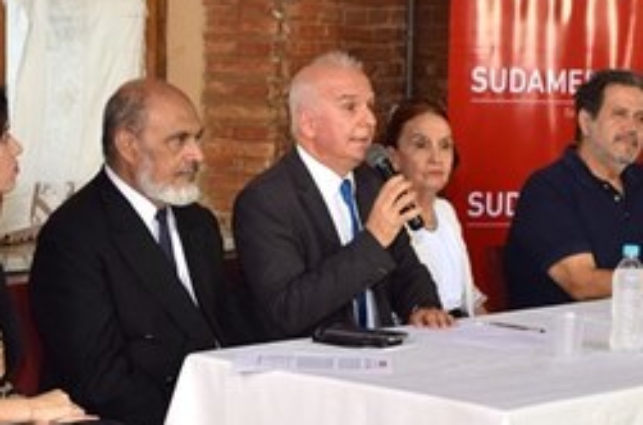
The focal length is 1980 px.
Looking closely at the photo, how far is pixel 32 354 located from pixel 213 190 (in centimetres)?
252

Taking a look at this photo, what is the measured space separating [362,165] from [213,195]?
208 centimetres

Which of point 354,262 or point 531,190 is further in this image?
point 531,190

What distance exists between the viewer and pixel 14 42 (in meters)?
6.33

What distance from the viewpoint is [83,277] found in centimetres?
420

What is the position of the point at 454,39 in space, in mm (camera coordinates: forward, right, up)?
(6866, 459, 595)

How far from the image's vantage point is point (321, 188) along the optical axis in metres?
4.57

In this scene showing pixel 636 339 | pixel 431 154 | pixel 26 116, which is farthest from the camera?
pixel 26 116

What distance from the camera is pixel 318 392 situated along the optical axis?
366 centimetres

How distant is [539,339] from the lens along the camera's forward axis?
423 centimetres

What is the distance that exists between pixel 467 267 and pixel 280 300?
1.11m

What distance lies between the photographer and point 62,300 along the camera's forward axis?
420 cm

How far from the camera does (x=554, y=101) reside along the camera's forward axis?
7061 millimetres

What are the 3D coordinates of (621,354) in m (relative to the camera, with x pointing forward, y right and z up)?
(4.07, 0.62, -0.29)

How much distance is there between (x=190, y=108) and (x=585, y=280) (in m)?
1.31

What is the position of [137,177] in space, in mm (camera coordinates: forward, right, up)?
(4341, -402, 75)

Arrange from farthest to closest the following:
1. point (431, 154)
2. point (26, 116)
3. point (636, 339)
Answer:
point (26, 116), point (431, 154), point (636, 339)

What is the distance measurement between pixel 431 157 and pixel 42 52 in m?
1.67

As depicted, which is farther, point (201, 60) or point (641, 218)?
point (201, 60)

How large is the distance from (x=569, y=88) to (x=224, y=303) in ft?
9.36

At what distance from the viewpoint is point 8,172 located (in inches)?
151

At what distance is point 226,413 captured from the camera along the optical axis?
3.81m

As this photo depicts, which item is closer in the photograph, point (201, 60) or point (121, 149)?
point (121, 149)
